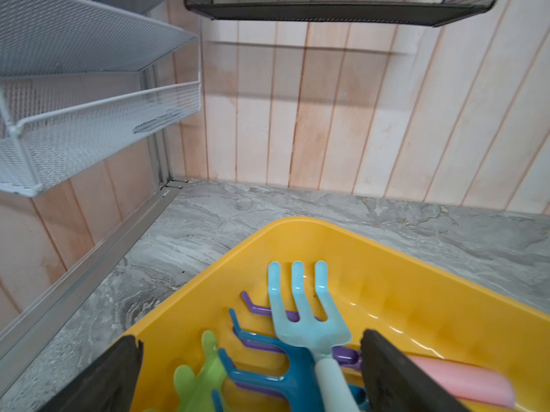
Which half of the photo would you search to find the pink handle located at (460, 383), right or left?
=> right
Wedging a spacer between the light blue fork located at (303, 321) and the pink handle located at (460, 383), should it be placed just right or left of the pink handle located at (460, 383) in the image?
=> left
Were the photo printed and hung upside down on a wall, which of the pink handle located at (460, 383) or the light blue fork located at (303, 321) would be seen nearer the ceiling?
=> the pink handle
